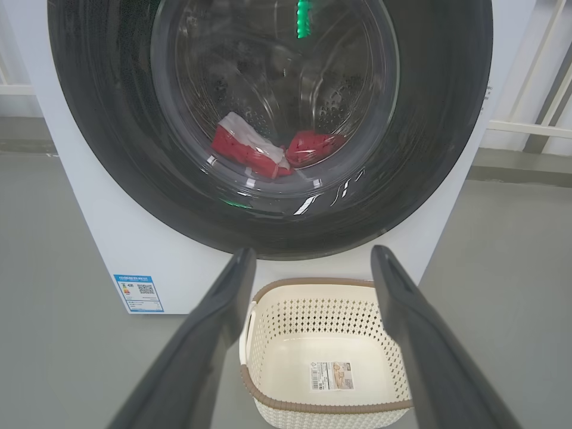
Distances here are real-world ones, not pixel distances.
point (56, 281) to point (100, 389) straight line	318 mm
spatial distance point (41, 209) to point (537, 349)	1347 mm
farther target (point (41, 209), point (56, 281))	point (41, 209)
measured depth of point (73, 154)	404 mm
